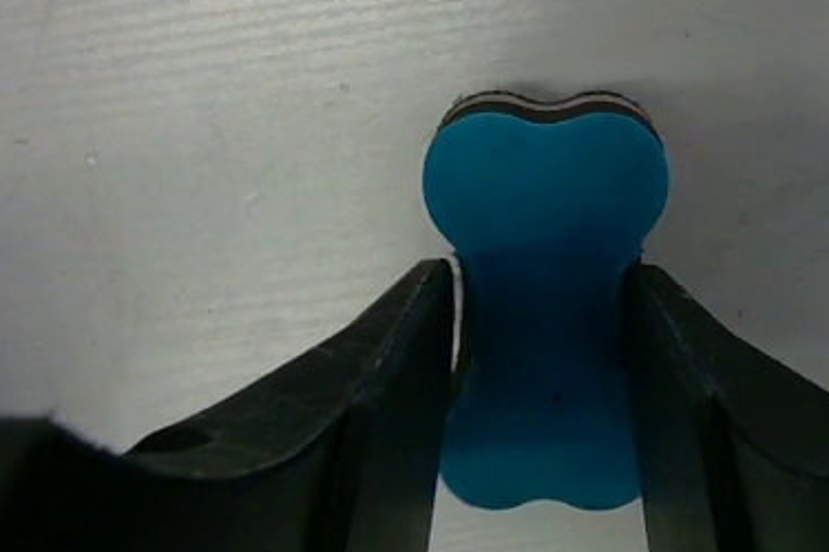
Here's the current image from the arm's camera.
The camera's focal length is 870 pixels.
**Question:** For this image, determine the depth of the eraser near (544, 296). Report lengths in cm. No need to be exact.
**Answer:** 14 cm or so.

